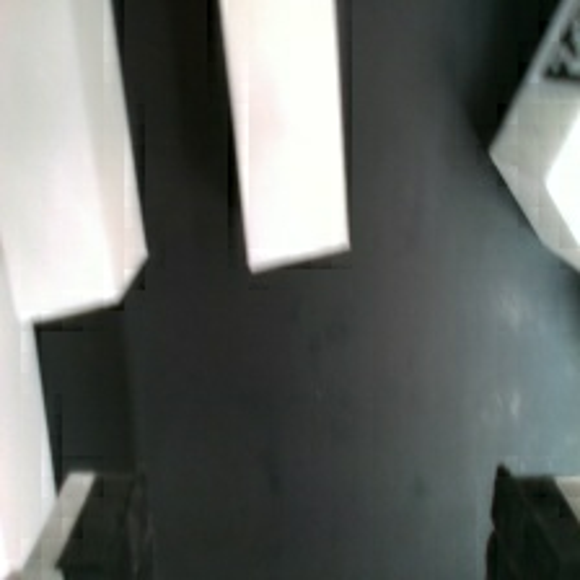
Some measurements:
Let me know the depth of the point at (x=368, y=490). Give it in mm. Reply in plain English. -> From the viewpoint of this photo, the point at (x=368, y=490) is 172 mm away.
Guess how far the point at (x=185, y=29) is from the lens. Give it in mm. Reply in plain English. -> The image puts the point at (x=185, y=29) at a depth of 143 mm.
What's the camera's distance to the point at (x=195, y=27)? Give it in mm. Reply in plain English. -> The z-distance from the camera to the point at (x=195, y=27) is 143 mm.
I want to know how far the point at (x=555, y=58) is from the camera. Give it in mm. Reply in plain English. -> The point at (x=555, y=58) has a depth from the camera of 146 mm.
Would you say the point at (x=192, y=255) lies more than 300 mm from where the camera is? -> no
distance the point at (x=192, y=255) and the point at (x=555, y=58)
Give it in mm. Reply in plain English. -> In the real scene, the point at (x=192, y=255) and the point at (x=555, y=58) are separated by 138 mm, point to point.
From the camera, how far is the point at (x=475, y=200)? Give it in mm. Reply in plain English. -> The distance from the camera to the point at (x=475, y=200) is 156 mm.
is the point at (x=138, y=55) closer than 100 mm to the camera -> no
